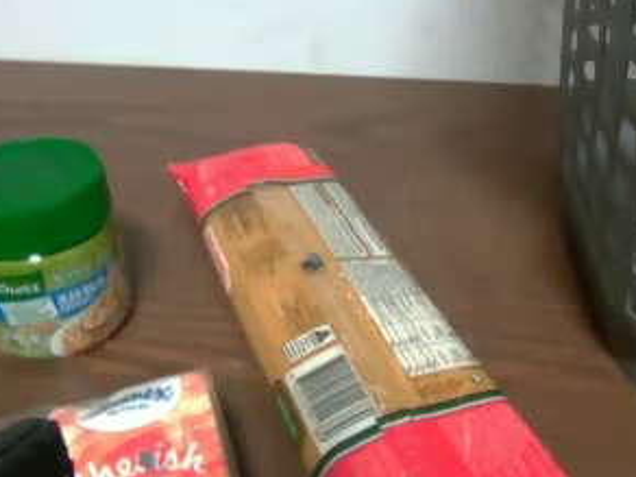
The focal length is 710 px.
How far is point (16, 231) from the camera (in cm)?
28.1
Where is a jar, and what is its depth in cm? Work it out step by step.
Pixel: (22, 190)
Endpoints: (10, 143), (63, 357)
Apparent size = √((63 − 10)² + (357 − 143)²) = 220 px
True size ≈ 9.8 cm
Distance = focal length × true size / apparent size = 710 × 9.8 / 220 = 31.6 cm
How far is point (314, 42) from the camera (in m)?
0.604
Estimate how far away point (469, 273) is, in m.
0.394
